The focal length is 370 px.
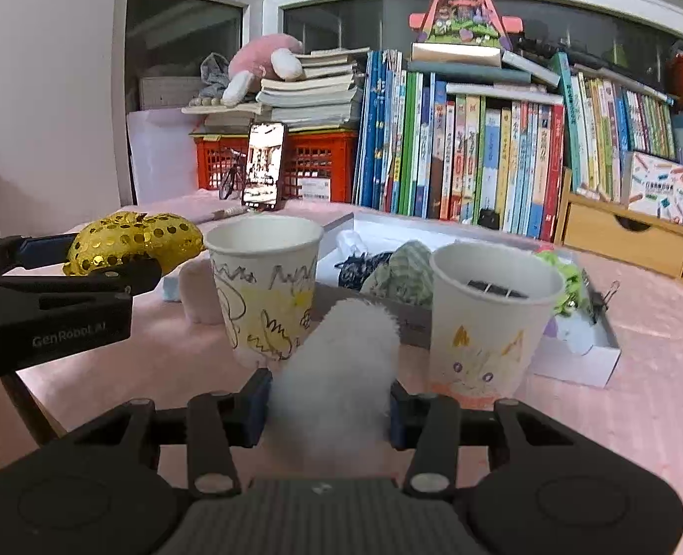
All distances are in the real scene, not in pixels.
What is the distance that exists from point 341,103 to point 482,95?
0.240 m

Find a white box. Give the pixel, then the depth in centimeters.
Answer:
[581,354], 21.3 centimeters

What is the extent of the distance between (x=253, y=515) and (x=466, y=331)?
145 mm

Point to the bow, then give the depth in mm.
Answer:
(134, 243), 181 mm

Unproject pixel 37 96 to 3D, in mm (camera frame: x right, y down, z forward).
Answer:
(-492, -305, 398)

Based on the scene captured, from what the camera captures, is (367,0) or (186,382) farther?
(367,0)

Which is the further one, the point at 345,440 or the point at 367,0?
the point at 367,0

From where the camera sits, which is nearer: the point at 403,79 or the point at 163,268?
the point at 163,268

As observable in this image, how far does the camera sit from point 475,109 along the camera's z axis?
54.9cm

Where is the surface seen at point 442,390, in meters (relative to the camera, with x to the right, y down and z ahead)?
(0.057, 0.063, 0.197)

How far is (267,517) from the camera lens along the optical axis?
46 millimetres

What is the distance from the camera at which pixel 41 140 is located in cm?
43.2

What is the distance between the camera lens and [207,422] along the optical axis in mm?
75

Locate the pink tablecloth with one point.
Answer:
(650, 419)

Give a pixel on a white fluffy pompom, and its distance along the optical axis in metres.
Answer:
(338,364), 0.118 metres

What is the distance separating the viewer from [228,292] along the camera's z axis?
212mm

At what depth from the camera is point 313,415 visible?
0.108m

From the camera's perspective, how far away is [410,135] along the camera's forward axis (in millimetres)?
603

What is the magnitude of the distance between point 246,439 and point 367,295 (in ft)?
0.614

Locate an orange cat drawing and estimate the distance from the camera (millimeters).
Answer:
(461, 337), 174 millimeters

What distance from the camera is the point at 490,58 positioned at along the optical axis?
20.14 inches

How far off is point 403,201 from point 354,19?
0.544m
